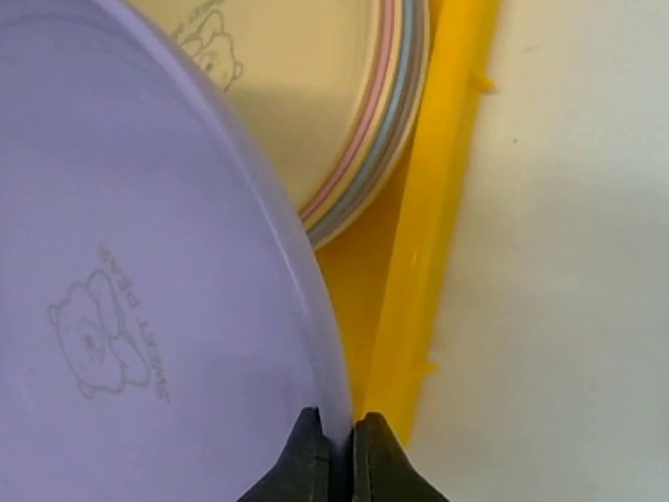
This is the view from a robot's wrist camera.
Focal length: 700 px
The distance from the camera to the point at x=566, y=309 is 11.3 inches.
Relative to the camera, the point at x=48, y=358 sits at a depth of 8.0 inches.
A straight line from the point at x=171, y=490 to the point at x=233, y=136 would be 4.0 inches long.
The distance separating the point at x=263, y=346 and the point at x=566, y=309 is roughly 6.9 inches.
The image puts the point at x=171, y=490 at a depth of 7.1 inches.
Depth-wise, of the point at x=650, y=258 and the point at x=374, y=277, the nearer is the point at x=650, y=258.
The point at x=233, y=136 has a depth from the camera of 4.9 inches.
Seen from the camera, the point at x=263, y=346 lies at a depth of 6.0 inches.
